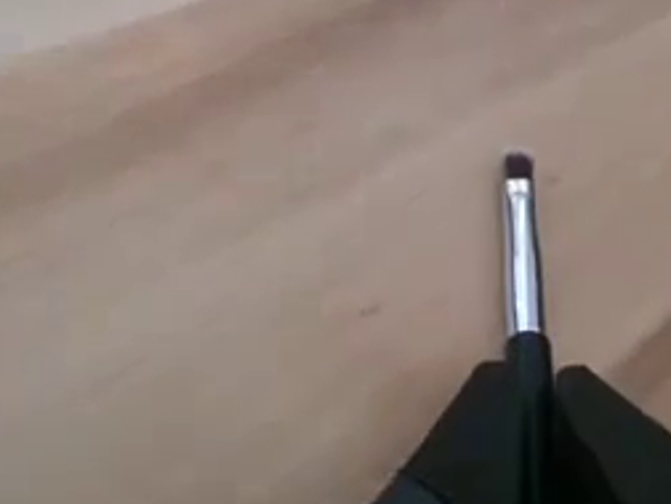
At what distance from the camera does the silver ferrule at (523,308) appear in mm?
Roughly 119 mm.
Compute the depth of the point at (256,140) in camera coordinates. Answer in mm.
Roughly 137 mm.
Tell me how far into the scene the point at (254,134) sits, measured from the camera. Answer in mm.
Roughly 137 mm.
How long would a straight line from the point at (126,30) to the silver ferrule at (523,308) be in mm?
Roughly 80 mm.
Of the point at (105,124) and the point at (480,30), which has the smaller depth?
The point at (105,124).
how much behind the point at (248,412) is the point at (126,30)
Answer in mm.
Roughly 40 mm.
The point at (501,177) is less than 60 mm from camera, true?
No.
